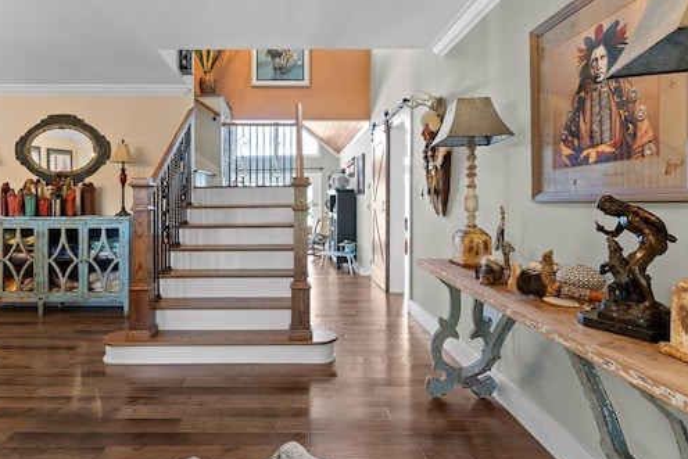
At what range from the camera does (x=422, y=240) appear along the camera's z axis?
4133 millimetres

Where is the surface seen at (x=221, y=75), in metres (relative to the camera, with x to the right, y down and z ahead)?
(-1.88, -2.35, 6.72)

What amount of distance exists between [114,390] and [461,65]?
306 cm

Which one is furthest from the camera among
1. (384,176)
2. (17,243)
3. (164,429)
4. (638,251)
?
(384,176)

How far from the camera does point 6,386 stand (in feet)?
8.69

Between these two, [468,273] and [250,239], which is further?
[250,239]

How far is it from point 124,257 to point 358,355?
259 centimetres

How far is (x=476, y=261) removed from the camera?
7.80ft

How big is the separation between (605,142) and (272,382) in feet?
7.05

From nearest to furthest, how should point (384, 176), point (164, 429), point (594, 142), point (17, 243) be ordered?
point (594, 142) → point (164, 429) → point (17, 243) → point (384, 176)

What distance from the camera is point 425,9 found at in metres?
2.96

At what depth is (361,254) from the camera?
7.41m

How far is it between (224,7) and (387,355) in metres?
2.62

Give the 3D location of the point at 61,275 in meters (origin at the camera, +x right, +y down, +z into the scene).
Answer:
(-2.79, 0.45, 4.35)

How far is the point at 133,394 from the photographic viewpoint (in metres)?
2.58

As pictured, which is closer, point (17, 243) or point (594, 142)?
point (594, 142)

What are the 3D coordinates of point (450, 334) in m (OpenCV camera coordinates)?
(0.59, 0.59, 2.63)

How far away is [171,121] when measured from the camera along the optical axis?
4.92 meters

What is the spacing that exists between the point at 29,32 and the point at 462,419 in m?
3.92

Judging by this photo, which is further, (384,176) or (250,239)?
(384,176)

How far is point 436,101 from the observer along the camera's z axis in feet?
11.5

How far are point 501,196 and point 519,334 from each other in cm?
76

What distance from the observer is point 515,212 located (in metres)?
2.49
